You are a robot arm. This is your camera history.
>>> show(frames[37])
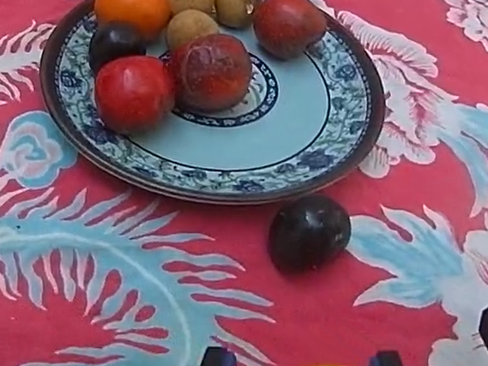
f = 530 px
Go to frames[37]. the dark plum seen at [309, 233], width Approximately 2.9cm.
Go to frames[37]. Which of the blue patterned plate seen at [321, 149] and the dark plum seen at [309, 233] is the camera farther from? The blue patterned plate is deeper.
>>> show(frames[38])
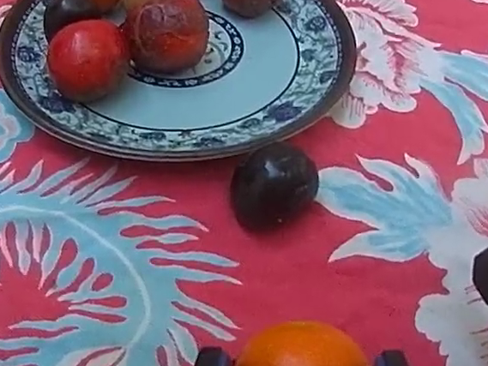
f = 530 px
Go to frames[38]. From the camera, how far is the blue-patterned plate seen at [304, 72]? Somewhere near 21.0cm.
